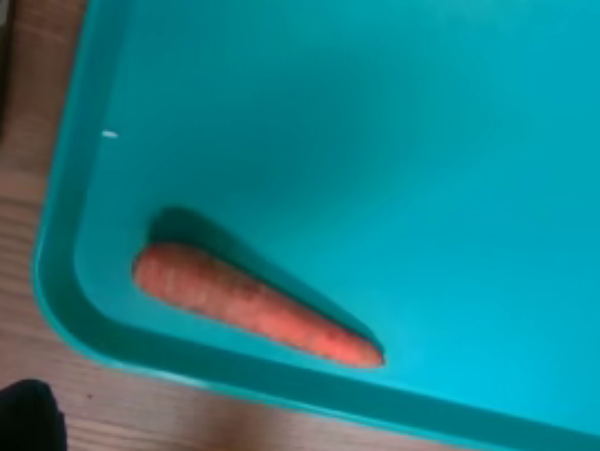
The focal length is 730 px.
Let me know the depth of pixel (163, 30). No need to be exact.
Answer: 32 cm
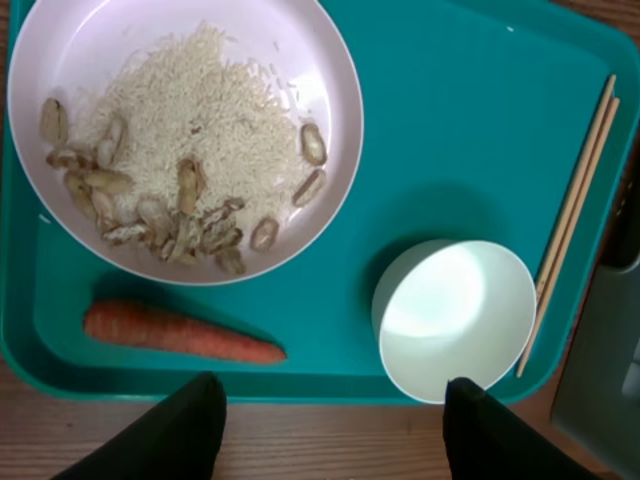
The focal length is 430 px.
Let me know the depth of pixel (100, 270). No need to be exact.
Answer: 27 cm
